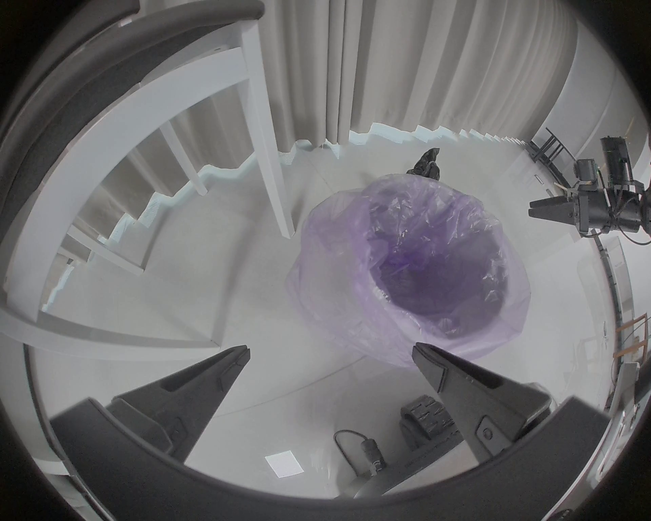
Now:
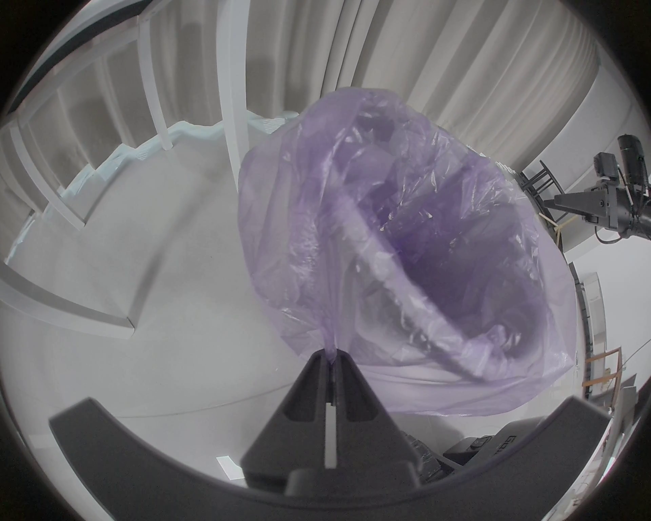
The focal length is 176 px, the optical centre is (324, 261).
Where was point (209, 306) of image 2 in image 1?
[277, 321]
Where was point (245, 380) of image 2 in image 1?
[311, 369]
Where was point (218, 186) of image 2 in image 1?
[261, 225]
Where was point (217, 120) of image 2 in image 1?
[242, 161]
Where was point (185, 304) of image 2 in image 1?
[258, 322]
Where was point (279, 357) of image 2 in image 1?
[333, 350]
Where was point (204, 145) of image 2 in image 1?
[236, 186]
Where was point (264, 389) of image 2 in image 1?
[325, 373]
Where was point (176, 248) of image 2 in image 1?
[240, 281]
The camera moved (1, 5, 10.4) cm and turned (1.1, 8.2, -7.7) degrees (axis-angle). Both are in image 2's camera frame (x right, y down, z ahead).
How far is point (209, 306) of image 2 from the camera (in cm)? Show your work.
Match in image 1: (277, 321)
Lens distortion: too large to triangulate
Depth ~ 24.1 cm
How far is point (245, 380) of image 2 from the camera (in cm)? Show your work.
Match in image 1: (311, 369)
Lens distortion: too large to triangulate
Depth ~ 20.5 cm
